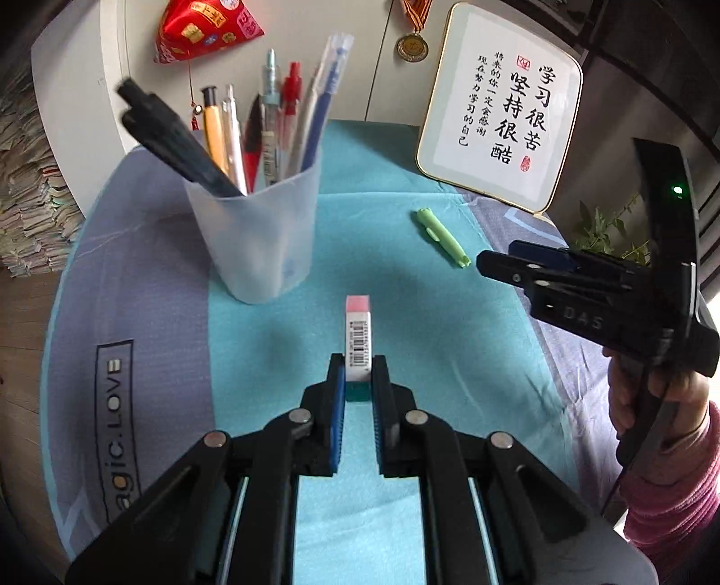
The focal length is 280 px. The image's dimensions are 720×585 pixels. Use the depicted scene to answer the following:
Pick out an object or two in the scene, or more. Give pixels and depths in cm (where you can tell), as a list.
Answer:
- tablecloth (405,288): 20.7 cm
- eraser (358,338): 11.9 cm
- cloth (114,432)

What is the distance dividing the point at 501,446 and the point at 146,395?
0.19 meters

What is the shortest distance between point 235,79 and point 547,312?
0.61 meters

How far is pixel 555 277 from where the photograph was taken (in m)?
0.13

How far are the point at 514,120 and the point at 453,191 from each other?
123 mm

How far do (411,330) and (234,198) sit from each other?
141 millimetres

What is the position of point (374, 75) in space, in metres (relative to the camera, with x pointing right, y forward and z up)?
(0.025, 0.441, 0.452)

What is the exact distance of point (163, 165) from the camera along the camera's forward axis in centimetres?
23.8

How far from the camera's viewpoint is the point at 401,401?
93mm

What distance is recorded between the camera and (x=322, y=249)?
8.34 inches

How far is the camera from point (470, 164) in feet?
0.91

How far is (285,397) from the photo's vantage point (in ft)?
0.50

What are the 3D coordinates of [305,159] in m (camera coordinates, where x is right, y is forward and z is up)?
(-0.028, 0.126, 0.068)

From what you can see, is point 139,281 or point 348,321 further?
point 139,281

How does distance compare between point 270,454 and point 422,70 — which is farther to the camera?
point 422,70

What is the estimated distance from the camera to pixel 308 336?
175mm

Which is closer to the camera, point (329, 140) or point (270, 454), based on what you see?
point (270, 454)

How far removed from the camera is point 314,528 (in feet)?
0.36
